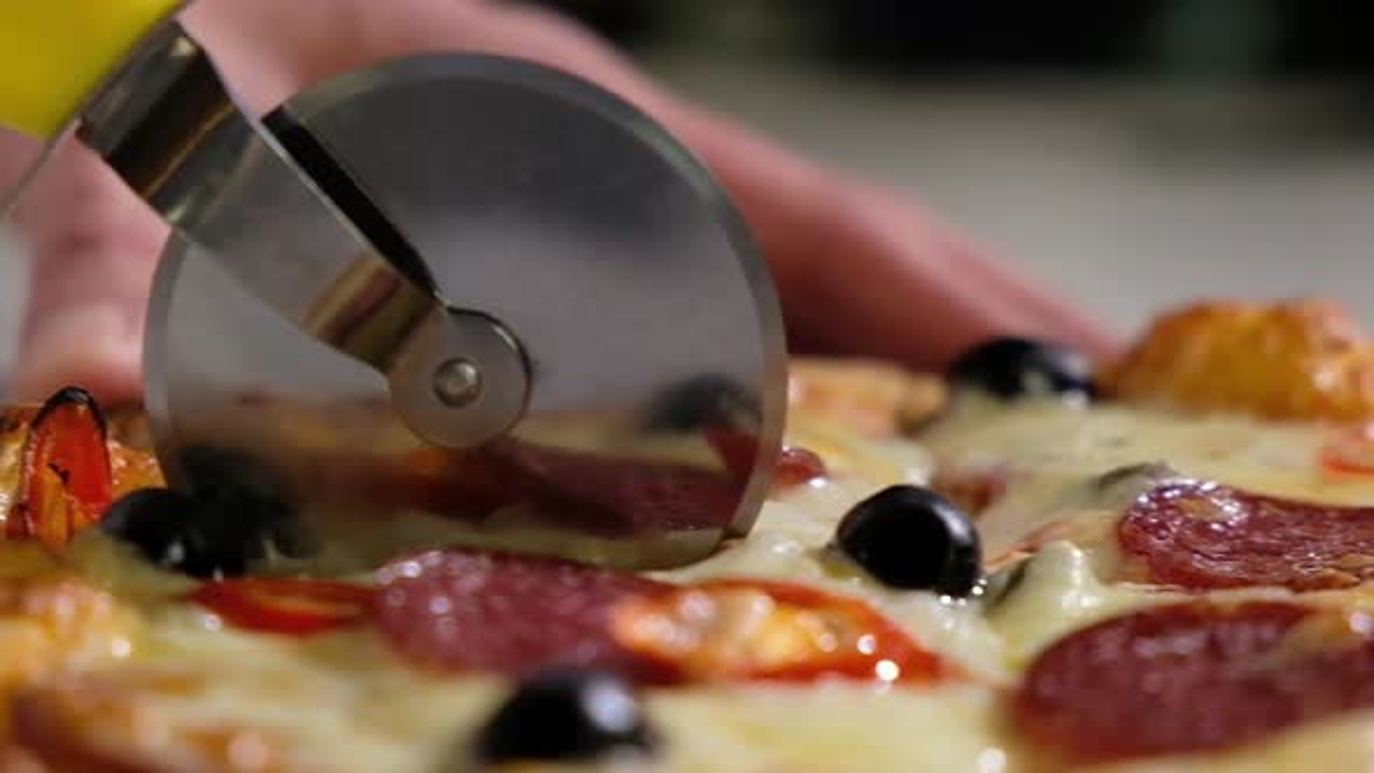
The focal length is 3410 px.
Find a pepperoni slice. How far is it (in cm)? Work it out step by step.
Location: (508, 613)
Opposite edges: (376, 601), (669, 676)
Size in the image = √((669 - 376)² + (676 - 601)²) = 302 px
Actual size ≈ 3.1 cm
Distance from the camera = focal length × actual size / size in the image = 3410 × 3.1 / 302 = 35.0 cm
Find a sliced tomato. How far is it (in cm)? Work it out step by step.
Location: (769, 634)
Opposite edges: (613, 620), (937, 657)
Size in the image = √((937 - 613)² + (657 - 620)²) = 326 px
Actual size ≈ 3.3 cm
Distance from the camera = focal length × actual size / size in the image = 3410 × 3.3 / 326 = 34.5 cm
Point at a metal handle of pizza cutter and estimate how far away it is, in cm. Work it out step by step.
Location: (282, 268)
Opposite edges: (119, 73), (511, 422)
Size in the image = √((511 - 119)² + (422 - 73)²) = 525 px
Actual size ≈ 5.4 cm
Distance from the camera = focal length × actual size / size in the image = 3410 × 5.4 / 525 = 35.1 cm
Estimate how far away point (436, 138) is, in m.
0.368
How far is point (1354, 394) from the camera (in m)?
0.480
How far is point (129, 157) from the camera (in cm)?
34.4
